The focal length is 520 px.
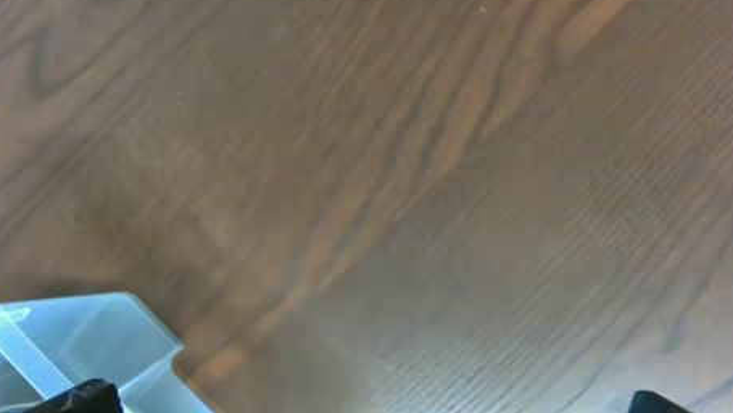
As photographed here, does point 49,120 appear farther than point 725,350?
Yes

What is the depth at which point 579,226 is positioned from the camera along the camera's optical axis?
334 millimetres

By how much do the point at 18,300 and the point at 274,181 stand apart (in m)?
0.236

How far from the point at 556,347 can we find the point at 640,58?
18.9 centimetres

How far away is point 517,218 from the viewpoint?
1.119 ft

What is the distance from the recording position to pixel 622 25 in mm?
330

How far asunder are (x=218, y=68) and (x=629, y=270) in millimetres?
309

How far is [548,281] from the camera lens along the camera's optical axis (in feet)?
1.109

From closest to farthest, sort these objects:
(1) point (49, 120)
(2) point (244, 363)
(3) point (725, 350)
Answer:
(3) point (725, 350), (2) point (244, 363), (1) point (49, 120)

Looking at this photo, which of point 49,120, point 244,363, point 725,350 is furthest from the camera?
point 49,120

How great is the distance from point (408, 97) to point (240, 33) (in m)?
0.128

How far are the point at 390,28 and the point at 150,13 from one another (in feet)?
0.580

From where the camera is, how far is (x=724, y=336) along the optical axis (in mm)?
319

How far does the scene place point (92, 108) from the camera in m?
0.396

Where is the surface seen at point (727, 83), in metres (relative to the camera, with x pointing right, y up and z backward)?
(0.219, 0.075, -0.319)

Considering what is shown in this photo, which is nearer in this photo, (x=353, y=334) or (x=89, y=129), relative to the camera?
(x=353, y=334)

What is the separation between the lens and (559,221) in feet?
1.105

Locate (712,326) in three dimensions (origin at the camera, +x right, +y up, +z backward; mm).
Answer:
(216, -75, -320)

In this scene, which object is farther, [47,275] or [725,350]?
[47,275]

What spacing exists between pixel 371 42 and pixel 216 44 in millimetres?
112

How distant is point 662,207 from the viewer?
1.069ft

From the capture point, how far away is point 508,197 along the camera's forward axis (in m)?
0.342

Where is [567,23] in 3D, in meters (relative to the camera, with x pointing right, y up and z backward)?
(0.127, 0.115, -0.336)
